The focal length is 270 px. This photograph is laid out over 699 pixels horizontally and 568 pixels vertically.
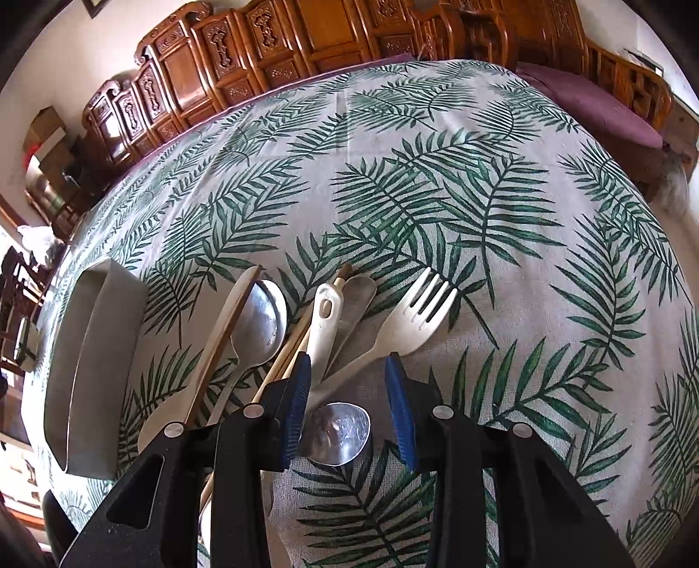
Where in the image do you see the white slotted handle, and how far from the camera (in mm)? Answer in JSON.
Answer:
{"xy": [326, 315], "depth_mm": 134}

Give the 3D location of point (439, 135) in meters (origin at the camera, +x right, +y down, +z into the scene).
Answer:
(0.087, -0.152, 0.213)

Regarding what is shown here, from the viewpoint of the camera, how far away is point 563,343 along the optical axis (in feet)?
0.349

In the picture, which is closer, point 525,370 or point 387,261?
point 525,370

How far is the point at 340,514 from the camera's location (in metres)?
0.097

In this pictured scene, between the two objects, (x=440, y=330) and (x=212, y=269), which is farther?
(x=212, y=269)

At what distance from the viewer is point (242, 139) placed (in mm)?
331

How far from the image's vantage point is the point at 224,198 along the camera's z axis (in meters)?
0.249

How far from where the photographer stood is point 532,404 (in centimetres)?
9.9

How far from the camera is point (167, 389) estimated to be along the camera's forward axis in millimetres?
156

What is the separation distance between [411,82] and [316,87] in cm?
17.9

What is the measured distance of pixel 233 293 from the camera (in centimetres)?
16.6

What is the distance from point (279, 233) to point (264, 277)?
40 mm

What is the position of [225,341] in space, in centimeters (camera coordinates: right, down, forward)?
(-7.8, 2.9, 15.7)

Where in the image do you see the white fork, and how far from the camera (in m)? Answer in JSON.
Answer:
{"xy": [411, 319], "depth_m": 0.137}

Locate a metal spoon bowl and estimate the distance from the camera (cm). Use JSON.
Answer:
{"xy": [337, 433], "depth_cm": 11.7}

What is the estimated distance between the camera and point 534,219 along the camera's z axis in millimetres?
145

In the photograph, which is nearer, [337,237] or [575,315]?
[575,315]

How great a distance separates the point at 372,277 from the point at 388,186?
0.081 m

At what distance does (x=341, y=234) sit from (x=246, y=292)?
73mm
